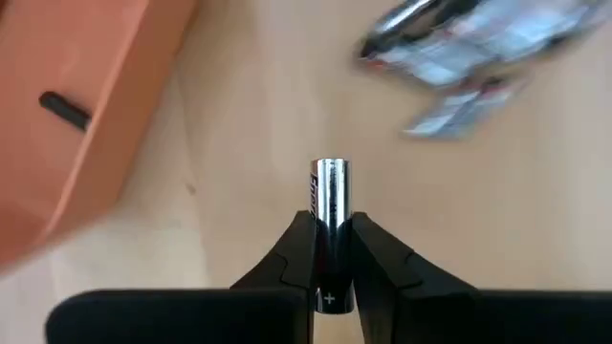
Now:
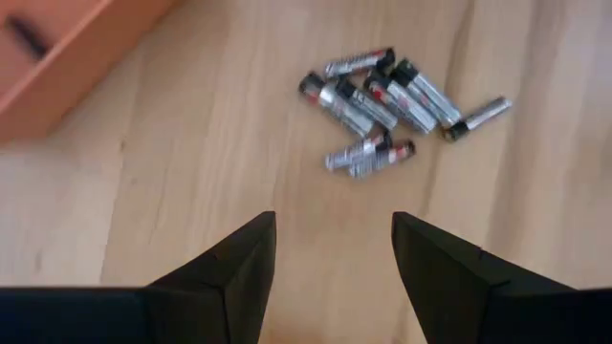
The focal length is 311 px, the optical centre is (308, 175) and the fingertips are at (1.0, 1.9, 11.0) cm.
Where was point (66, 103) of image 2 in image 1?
[123, 167]
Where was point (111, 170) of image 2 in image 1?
[188, 217]
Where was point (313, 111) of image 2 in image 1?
[376, 79]
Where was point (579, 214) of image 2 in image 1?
out of view
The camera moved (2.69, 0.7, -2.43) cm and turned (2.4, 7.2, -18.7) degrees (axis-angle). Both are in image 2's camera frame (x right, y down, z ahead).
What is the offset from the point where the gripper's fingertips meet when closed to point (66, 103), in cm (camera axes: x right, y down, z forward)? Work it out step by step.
Match in image 1: (123, 167)
Lens distortion: small, but there's too little parallax to triangulate reliably
Depth ~ 17.8 cm
Right of the camera ~ -14.1 cm
Down from the camera ~ -4.2 cm
Offset = (right, down, depth) - fingertips = (-14.1, -4.2, 17.8) - (1.0, 1.9, 11.0) = (-15.1, -6.1, 6.8) cm
If I closed now, would that point be between the fingertips? no
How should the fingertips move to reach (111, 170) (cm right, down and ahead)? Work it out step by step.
Match in image 1: (188, 217)
Lens distortion: small, but there's too little parallax to triangulate reliably
Depth ~ 19.2 cm
Right of the camera = (x - centre x) * depth / focal length = (111 - 308) * 19.2 / 311 = -12.2 cm
Down from the camera = (y - centre y) * depth / focal length = (170 - 175) * 19.2 / 311 = -0.3 cm
Offset = (right, down, depth) - fingertips = (-12.2, -0.3, 19.2) - (1.0, 1.9, 11.0) = (-13.2, -2.2, 8.2) cm
If I closed now, would that point be between the fingertips? no
